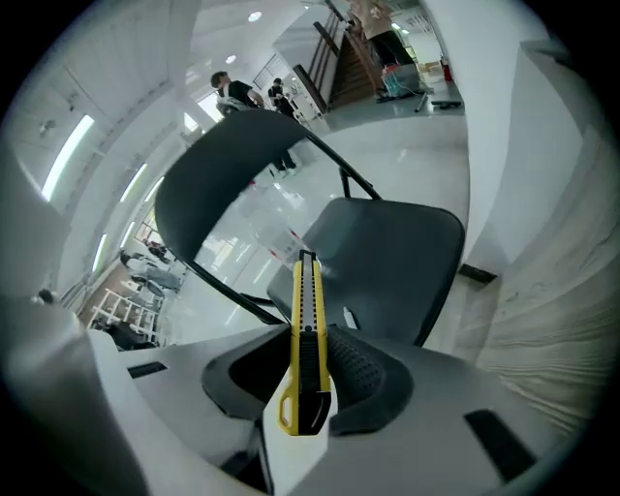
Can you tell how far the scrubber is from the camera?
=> not visible
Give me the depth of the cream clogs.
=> no cream clogs in view
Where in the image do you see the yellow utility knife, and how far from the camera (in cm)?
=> (305, 320), 10.3 cm
